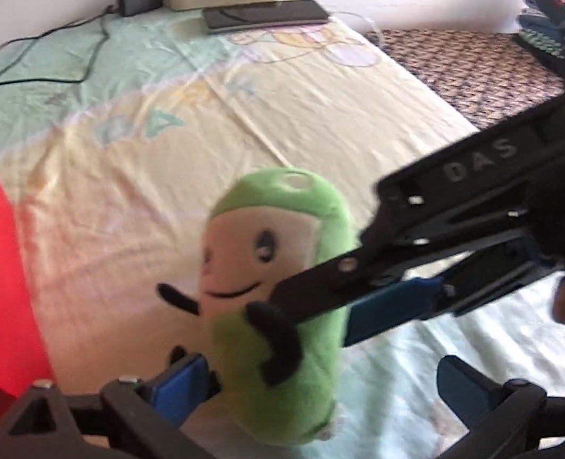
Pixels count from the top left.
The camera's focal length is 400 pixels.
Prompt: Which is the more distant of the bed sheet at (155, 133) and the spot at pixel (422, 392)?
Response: The bed sheet at (155, 133)

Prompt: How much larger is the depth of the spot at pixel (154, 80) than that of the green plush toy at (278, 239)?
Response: 21.2 centimeters

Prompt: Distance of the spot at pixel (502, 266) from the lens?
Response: 15.4 centimeters

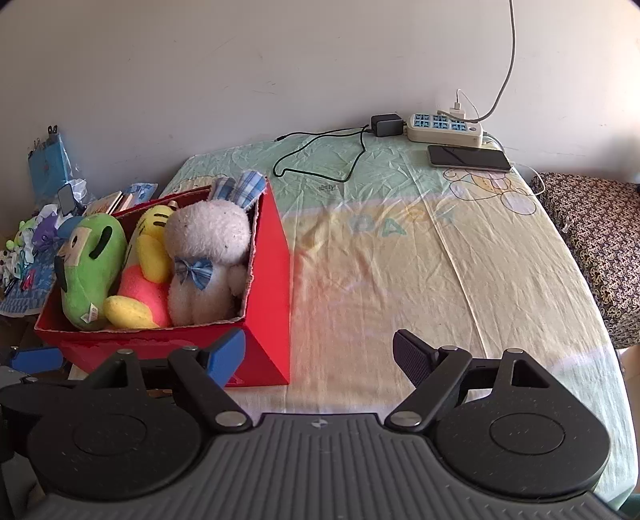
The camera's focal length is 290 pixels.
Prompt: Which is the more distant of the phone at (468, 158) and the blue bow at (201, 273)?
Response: The phone

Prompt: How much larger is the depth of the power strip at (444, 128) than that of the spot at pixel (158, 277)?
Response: 29.0 centimeters

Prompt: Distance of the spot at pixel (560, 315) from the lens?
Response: 27.2 centimeters

